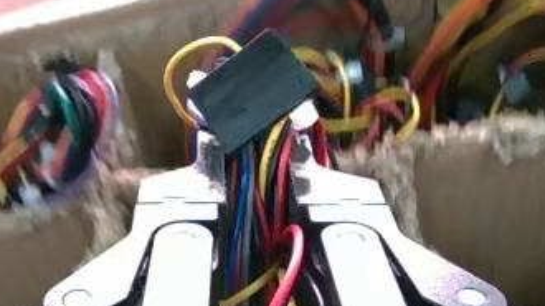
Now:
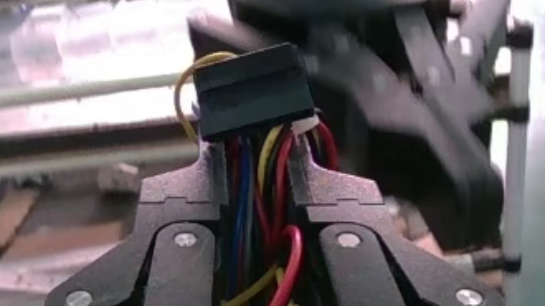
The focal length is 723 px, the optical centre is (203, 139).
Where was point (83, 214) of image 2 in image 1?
out of view
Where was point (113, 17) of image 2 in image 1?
out of view
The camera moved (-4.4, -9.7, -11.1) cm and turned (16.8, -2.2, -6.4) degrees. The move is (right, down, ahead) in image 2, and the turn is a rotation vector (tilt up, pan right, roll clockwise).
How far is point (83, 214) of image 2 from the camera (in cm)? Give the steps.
Same point in image 1: out of view, so can't triangulate
Depth by eye: about 168.5 cm
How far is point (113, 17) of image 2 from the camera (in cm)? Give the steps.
Same point in image 1: out of view, so can't triangulate
Depth by eye: about 159.6 cm
